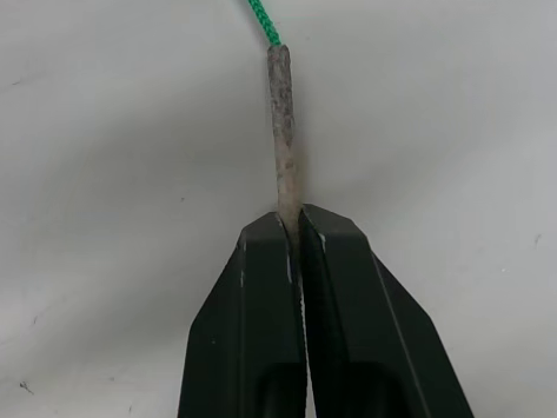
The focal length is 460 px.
How far into the scene is pixel (34, 398), counting from the camera, in inches? No need to be exact. Roughly 4 in
So how far away from us is pixel (65, 220) in this picture, in inches? No need to be exact. Roughly 4 in
Compute the norm of the vector from pixel (186, 78) to pixel (213, 191). Report lengths in inches. No need to be exact. Roughly 1 in
From where this photo was taken, how far away is pixel (214, 231), in inches? No need to be exact. Roughly 4 in
how far apart pixel (214, 231) and pixel (34, 398)
Report lengths in inches. No need to be exact. Roughly 2 in
